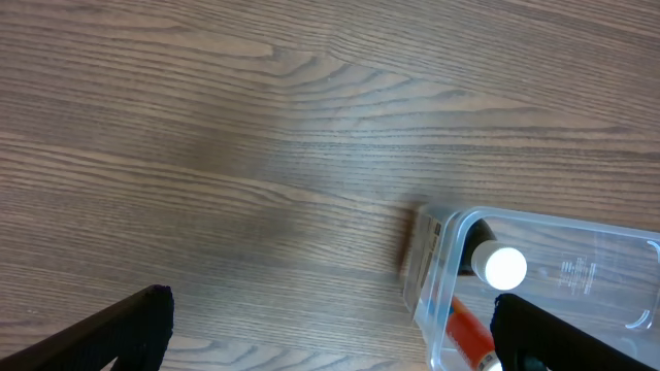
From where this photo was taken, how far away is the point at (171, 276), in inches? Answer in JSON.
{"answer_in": 12.2}
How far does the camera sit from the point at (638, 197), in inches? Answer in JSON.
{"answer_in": 14.2}
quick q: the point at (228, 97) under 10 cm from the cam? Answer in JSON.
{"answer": false}
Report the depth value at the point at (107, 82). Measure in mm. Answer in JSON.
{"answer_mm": 287}
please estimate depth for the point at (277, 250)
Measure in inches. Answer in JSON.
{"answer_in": 12.6}
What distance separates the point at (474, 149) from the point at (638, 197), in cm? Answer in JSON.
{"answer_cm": 20.0}
